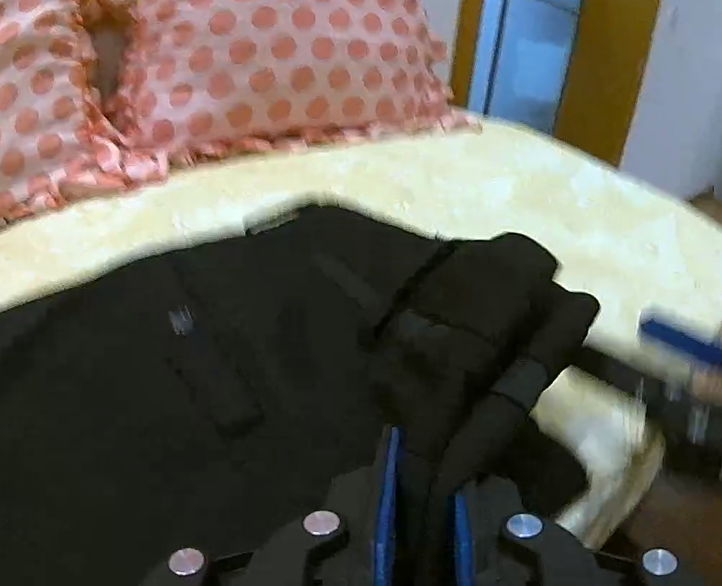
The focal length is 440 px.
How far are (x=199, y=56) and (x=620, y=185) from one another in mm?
515

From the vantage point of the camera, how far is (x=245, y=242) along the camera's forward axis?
236 millimetres

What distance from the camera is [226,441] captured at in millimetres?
137

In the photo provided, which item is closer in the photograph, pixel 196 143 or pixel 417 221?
pixel 417 221

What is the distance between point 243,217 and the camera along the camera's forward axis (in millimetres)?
333

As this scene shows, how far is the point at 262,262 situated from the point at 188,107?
11.88 inches

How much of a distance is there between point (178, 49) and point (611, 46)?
1.526 m

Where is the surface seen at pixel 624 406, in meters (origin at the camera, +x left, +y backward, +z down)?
(-0.132, -0.188, 0.056)

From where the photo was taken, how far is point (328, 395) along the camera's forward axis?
151 mm

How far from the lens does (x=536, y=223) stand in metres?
0.351

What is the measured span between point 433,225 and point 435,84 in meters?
0.396

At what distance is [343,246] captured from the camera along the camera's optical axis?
0.219m

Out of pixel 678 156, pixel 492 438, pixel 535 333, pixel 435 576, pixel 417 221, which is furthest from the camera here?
pixel 678 156

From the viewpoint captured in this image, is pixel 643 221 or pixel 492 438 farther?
pixel 643 221

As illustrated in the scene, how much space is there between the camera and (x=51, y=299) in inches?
7.80

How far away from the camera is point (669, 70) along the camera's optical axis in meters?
1.327

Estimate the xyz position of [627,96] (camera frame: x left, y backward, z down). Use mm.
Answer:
(-933, -1281, -749)

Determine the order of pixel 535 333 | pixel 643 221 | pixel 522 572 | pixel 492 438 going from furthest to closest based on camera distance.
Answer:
pixel 643 221 > pixel 535 333 > pixel 492 438 > pixel 522 572

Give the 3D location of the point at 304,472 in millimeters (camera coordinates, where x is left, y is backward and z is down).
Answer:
(19, -129, 55)

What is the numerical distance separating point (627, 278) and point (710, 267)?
0.137 metres

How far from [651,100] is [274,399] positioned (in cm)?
185.6

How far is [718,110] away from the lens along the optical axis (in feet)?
6.715

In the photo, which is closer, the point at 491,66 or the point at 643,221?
the point at 643,221
